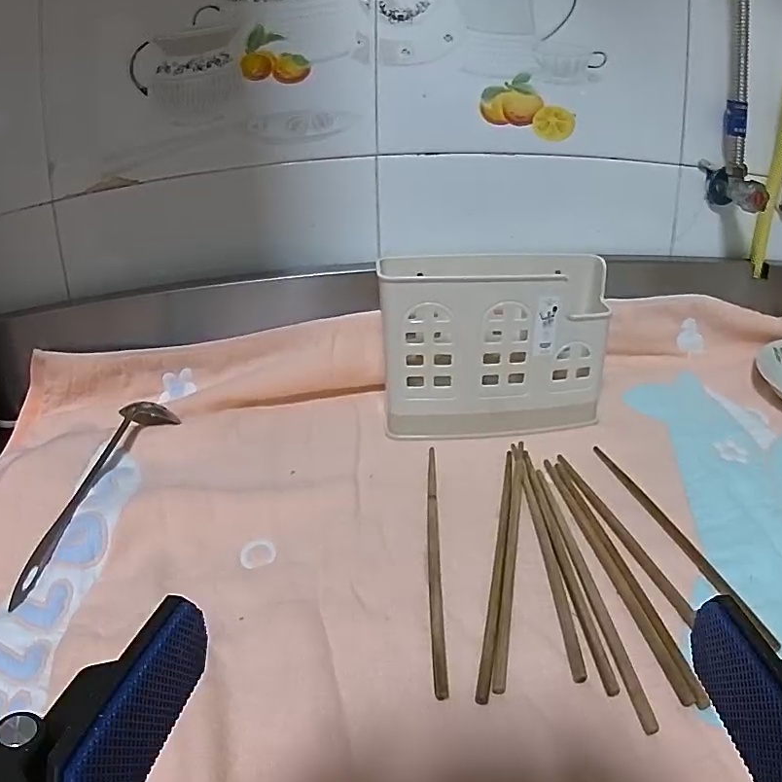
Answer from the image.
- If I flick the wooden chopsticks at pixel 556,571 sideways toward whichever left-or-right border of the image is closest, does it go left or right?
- Right.
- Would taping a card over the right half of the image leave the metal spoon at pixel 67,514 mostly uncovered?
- Yes.
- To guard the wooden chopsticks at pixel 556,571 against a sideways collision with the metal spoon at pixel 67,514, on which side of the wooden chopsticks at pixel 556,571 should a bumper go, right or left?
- Left.
